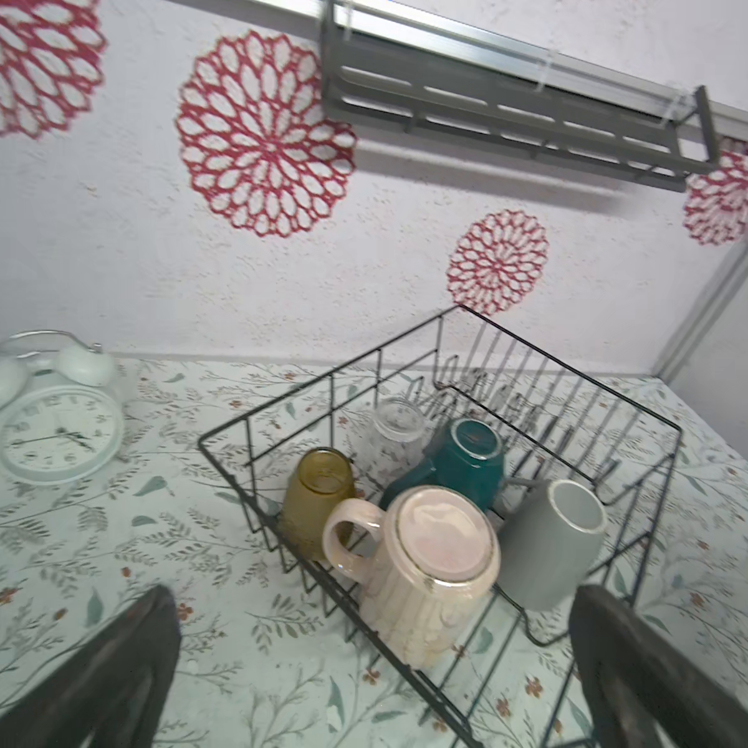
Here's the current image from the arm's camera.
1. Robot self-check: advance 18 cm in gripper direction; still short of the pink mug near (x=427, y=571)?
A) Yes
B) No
B) No
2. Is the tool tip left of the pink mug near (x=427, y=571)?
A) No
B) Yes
B) Yes
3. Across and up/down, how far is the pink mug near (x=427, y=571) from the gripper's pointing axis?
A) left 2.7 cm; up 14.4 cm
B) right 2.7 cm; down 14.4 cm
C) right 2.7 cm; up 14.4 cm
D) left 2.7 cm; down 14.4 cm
B) right 2.7 cm; down 14.4 cm
